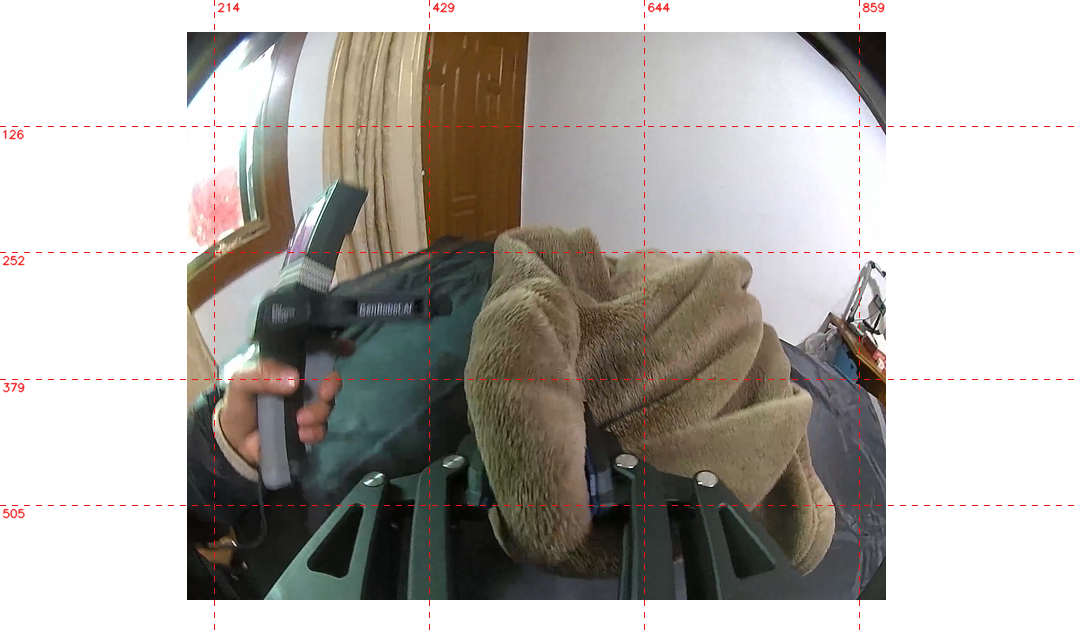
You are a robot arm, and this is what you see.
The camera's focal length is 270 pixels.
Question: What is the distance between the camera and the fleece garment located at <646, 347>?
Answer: 12.8 centimeters.

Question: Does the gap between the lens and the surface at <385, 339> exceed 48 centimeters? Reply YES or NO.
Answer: NO.

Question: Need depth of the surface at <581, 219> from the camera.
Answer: 155.7 centimeters.

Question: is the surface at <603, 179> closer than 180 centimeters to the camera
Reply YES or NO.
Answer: YES.

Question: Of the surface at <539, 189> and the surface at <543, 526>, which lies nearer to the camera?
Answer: The surface at <543, 526>.

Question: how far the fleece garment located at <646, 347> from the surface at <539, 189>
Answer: 178.6 centimeters.

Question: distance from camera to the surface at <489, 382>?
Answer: 7.9 centimeters.

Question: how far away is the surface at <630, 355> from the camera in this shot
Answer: 12.9 centimeters.

